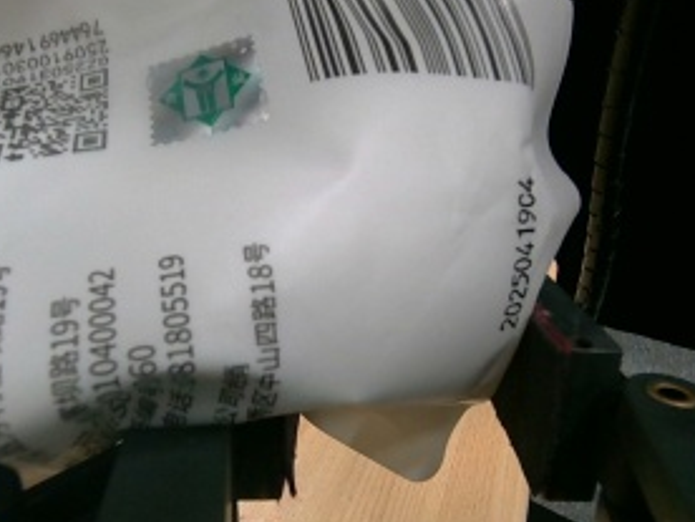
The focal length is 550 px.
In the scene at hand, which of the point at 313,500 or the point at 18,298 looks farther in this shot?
the point at 313,500

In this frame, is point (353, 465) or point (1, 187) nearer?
point (1, 187)

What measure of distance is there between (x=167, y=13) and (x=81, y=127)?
17 millimetres

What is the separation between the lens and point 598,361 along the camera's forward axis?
69 millimetres

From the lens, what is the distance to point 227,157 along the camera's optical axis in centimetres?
6.1

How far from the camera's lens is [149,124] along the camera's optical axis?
0.206 ft

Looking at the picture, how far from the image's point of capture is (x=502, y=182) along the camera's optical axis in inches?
2.60

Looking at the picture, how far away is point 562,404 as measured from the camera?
0.230ft

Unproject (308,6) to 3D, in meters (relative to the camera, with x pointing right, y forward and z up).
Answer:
(-0.005, 0.065, 0.030)

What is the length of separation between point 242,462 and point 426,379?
1.01 inches

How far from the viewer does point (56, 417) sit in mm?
57

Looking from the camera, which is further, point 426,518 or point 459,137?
point 426,518

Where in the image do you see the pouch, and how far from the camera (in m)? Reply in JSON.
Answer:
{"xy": [185, 197], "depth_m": 0.060}

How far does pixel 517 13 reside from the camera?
0.220ft

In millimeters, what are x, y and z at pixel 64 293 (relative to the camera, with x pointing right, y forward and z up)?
(-30, 57, -3)

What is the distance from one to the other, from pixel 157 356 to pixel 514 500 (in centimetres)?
18.9

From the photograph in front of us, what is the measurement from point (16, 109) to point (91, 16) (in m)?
0.01

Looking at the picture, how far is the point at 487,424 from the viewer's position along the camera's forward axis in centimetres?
23.8
